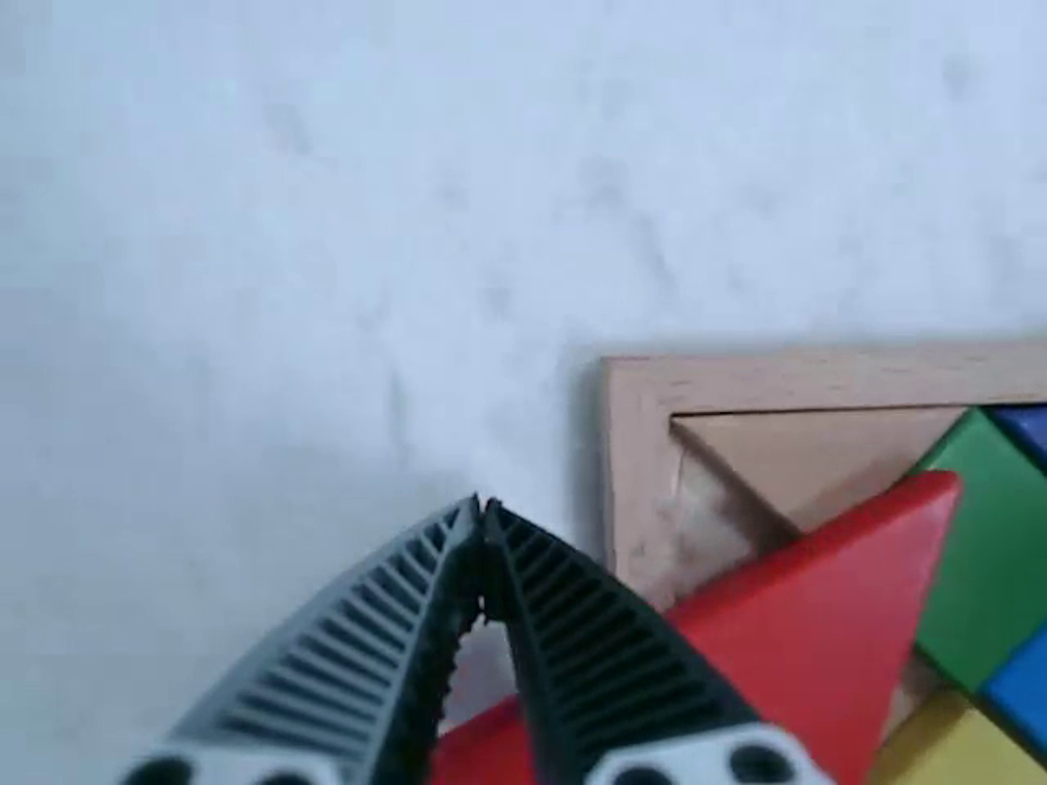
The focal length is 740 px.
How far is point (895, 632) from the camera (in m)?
0.113
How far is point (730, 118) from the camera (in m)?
0.126
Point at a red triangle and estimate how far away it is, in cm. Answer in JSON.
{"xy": [808, 628], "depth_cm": 11.2}
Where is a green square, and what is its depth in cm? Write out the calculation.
Pixel: (987, 604)
Edges: (982, 412), (982, 682)
Apparent size = 682 − 412 = 270 px
Actual size ≈ 4.4 cm
Depth = focal length × actual size ÷ apparent size = 740 × 4.4 ÷ 270 = 12.1 cm
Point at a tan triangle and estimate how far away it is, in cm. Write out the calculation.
Pixel: (812, 465)
Edges: (818, 412), (822, 522)
Apparent size = √((822 − 818)² + (522 − 412)²) = 110 px
Actual size ≈ 1.8 cm
Depth = focal length × actual size ÷ apparent size = 740 × 1.8 ÷ 110 = 12.1 cm
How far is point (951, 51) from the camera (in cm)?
12.8
